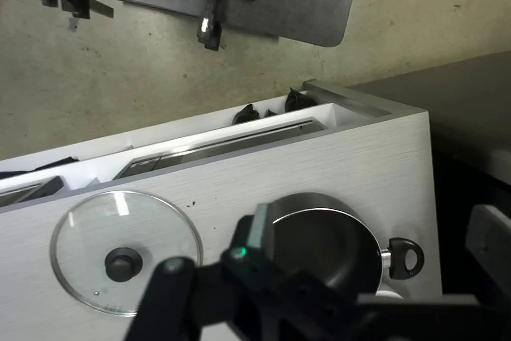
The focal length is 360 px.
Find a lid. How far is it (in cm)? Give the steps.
Location: (122, 230)
Endpoints: (66, 290), (173, 207)
Size in pixels = sqrt((173 - 66)**2 + (290 - 207)**2) = 135 px
True size ~ 24.8 cm
Depth = focal length * true size / size in pixels = 360 * 24.8 / 135 = 66.1 cm
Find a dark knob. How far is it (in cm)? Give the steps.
Location: (122, 261)
Endpoints: (123, 247), (123, 281)
Size in pixels = 281 - 247 = 34 px
True size ~ 5.5 cm
Depth = focal length * true size / size in pixels = 360 * 5.5 / 34 = 58.2 cm
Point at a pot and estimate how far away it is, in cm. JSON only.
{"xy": [322, 241], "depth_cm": 68.1}
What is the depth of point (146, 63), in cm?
140.7
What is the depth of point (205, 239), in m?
0.655
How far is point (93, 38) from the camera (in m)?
1.352
